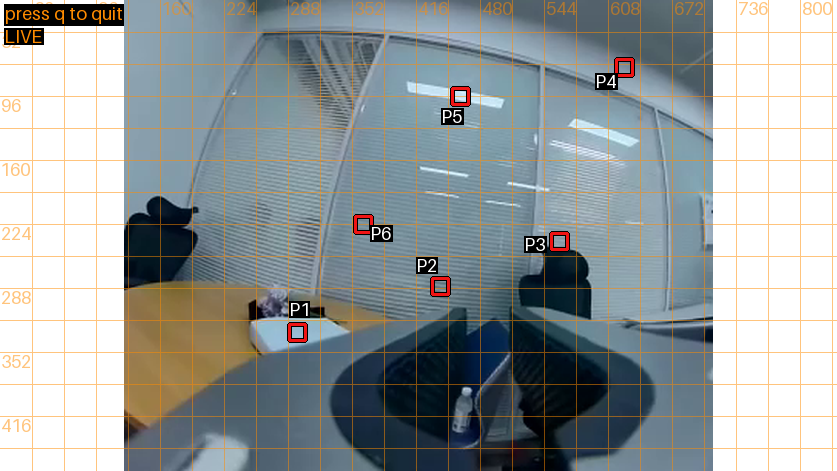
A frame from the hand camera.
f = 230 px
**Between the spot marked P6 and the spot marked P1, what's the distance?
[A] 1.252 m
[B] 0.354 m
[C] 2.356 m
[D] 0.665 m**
[D] 0.665 m

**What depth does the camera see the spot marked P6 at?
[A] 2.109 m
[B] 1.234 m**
[B] 1.234 m

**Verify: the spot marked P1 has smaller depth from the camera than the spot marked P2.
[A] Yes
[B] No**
[A] Yes

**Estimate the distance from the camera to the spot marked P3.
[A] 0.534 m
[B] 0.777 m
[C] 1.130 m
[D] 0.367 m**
[C] 1.130 m

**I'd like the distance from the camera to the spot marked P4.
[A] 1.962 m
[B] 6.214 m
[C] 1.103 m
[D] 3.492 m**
[C] 1.103 m

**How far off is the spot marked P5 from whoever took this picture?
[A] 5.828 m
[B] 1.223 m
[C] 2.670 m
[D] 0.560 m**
[B] 1.223 m

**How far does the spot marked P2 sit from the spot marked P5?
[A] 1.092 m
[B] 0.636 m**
[A] 1.092 m

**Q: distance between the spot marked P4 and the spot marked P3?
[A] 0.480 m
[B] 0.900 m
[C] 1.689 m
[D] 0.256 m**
[C] 1.689 m

